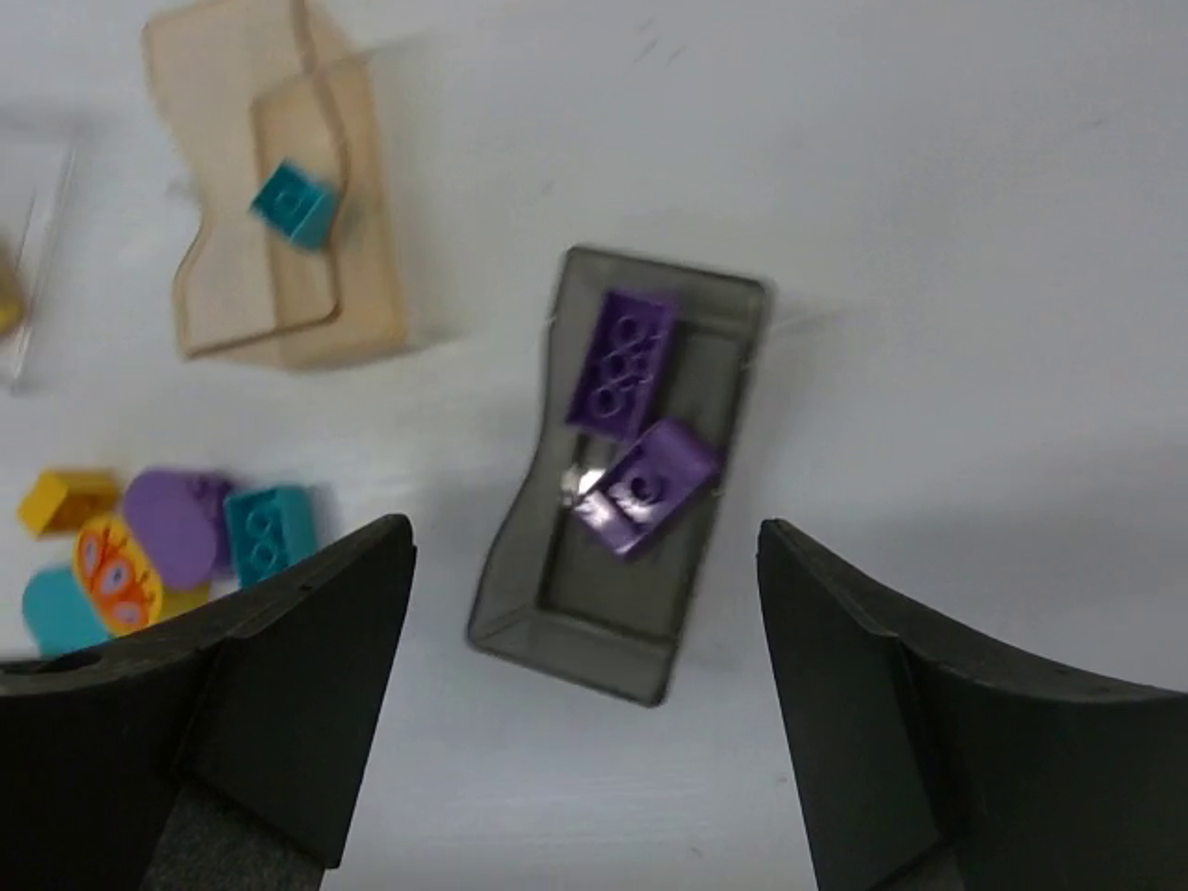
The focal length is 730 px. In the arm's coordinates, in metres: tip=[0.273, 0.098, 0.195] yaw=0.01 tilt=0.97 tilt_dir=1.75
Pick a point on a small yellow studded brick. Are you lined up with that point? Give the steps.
Small yellow studded brick: pixel (64, 500)
Where the gripper would land if it went straight down: (699, 516)
Error right in the image: about -0.313 m
Error up in the image: about 0.005 m
Image right, in the arm's axes = (cos(yaw), sin(yaw)) = (cos(0.01), sin(0.01)) = (1.000, 0.010)
Image up, in the arm's axes = (-sin(yaw), cos(yaw)) = (-0.010, 1.000)
Move = error right * image right + error up * image up = -0.313 * (1.000, 0.010) + 0.005 * (-0.010, 1.000) = (-0.313, 0.002) m
Target = tip + move = (0.273, 0.098) + (-0.313, 0.002) = (-0.040, 0.100) m
Length of the move = sqrt((-0.313)^2 + 0.002^2) = 0.313 m
Lined up (within 0.02 m)? 0.313 >= 0.02, so no
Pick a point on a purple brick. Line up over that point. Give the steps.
Purple brick: pixel (661, 472)
Where the gripper would land if it went straight down: (699, 516)
Error right in the image: about -0.013 m
Error up in the image: about 0.019 m
Image right, in the arm's axes = (cos(yaw), sin(yaw)) = (cos(0.01), sin(0.01)) = (1.000, 0.010)
Image up, in the arm's axes = (-sin(yaw), cos(yaw)) = (-0.010, 1.000)
Move = error right * image right + error up * image up = -0.013 * (1.000, 0.010) + 0.019 * (-0.010, 1.000) = (-0.013, 0.019) m
Target = tip + move = (0.273, 0.098) + (-0.013, 0.019) = (0.260, 0.117) m
Length of the move = sqrt((-0.013)^2 + 0.019^2) = 0.023 m
Lined up already (within 0.02 m)? 0.023 >= 0.02, so no
